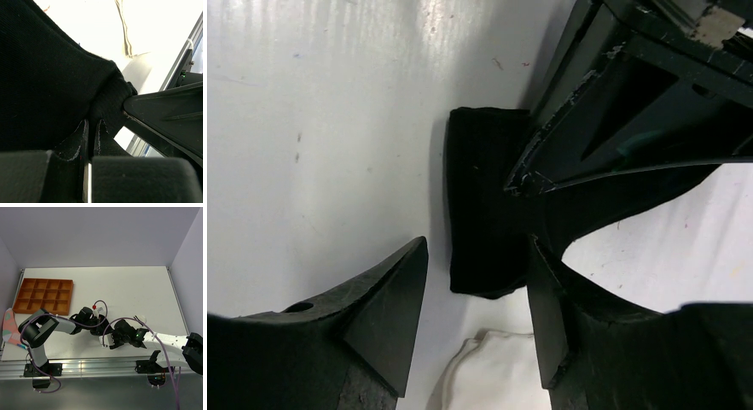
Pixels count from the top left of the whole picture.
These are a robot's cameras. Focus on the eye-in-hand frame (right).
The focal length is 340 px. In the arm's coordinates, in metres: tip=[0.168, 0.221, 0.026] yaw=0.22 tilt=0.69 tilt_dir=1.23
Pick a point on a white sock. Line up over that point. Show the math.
White sock: at (489, 371)
Spot straight below the gripper: (468, 238)
Gap right in the image ≈ 0.014 m
Gap up in the image ≈ -0.090 m
Image right, in the arm's axes = (cos(yaw), sin(yaw)) = (cos(0.22), sin(0.22)) = (0.976, 0.218)
Image up, in the arm's axes = (-sin(yaw), cos(yaw)) = (-0.218, 0.976)
Move = gap right * image right + gap up * image up = 0.014 * (0.976, 0.218) + (-0.090) * (-0.218, 0.976) = (0.033, -0.085) m
Target = tip + move = (0.168, 0.221) + (0.033, -0.085) = (0.201, 0.136) m
Distance to move = sqrt(0.033^2 + (-0.085)^2) = 0.091 m
Lined up to begin with (within 0.02 m)? 0.091 >= 0.02, so no
